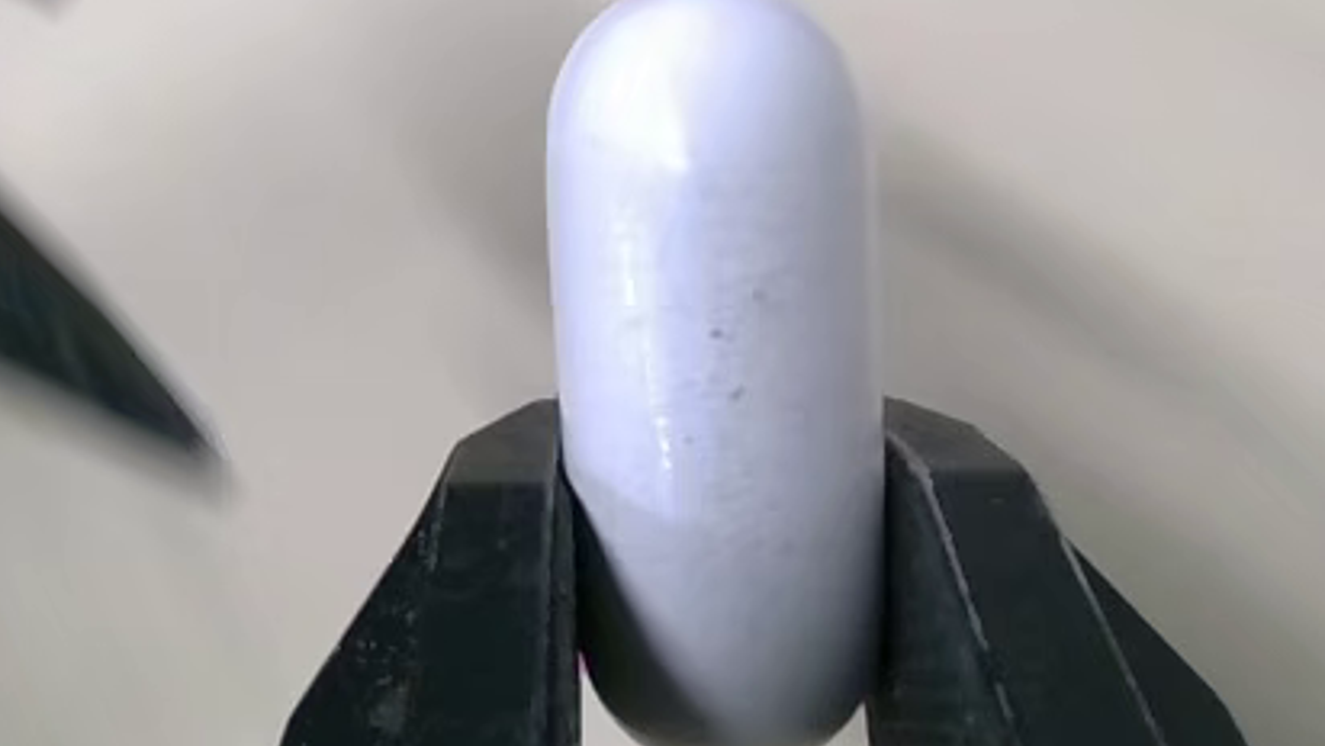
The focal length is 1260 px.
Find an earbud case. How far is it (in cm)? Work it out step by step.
Location: (712, 245)
Edges: (557, 385), (875, 370)
Size in the image = sqrt((875 - 557)^2 + (385 - 370)^2) = 318 px
True size ≈ 2.0 cm
Distance = focal length * true size / size in the image = 1260 * 2.0 / 318 = 7.9 cm
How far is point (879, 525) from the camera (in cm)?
8.0
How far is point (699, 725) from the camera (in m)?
0.076
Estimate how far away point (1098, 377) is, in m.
0.217
